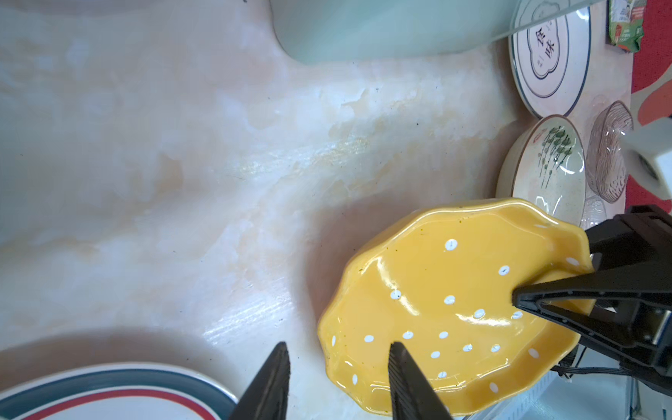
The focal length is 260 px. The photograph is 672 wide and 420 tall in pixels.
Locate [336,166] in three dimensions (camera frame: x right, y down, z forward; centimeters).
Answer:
(0.1, -3.2, 19.8)

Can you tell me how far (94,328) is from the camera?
0.467 ft

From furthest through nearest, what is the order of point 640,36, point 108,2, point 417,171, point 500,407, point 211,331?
1. point 640,36
2. point 500,407
3. point 417,171
4. point 211,331
5. point 108,2

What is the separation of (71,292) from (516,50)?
0.412 meters

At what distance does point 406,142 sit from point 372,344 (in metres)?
0.158

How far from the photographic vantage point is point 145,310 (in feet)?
0.499

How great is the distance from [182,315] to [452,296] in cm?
17.9

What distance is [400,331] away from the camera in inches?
7.37

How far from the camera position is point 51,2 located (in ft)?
0.396

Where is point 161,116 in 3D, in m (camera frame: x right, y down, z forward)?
(-0.098, -0.050, 0.145)

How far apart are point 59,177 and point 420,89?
252 millimetres

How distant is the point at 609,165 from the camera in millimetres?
433

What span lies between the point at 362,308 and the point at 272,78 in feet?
0.510

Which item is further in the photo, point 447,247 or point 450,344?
point 450,344

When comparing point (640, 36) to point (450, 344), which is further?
point (640, 36)

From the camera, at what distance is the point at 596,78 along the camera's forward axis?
389mm

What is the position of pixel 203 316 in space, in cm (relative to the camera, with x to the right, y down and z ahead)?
(-8.5, 6.4, 16.6)

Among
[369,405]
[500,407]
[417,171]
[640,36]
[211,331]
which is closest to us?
[211,331]

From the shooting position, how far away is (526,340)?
8.10 inches

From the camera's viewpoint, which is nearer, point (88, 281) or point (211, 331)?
point (88, 281)

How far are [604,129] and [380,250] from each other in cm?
48.9

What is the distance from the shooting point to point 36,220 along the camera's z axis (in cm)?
12.8

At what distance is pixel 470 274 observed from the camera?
0.177 meters
